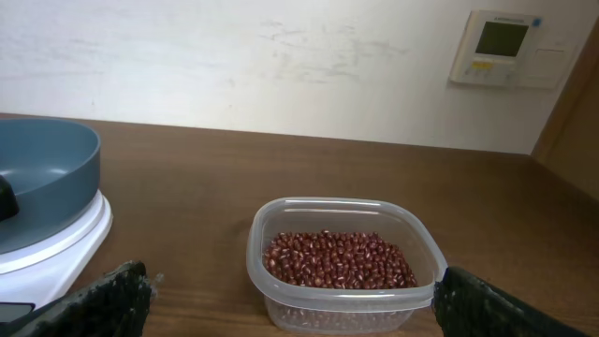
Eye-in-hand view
- the container at 311,310 offset from fingertips: right by 0.01 m, down by 0.12 m and forward by 0.09 m
- the scale at 40,267 distance (gripper tips): 0.28 m
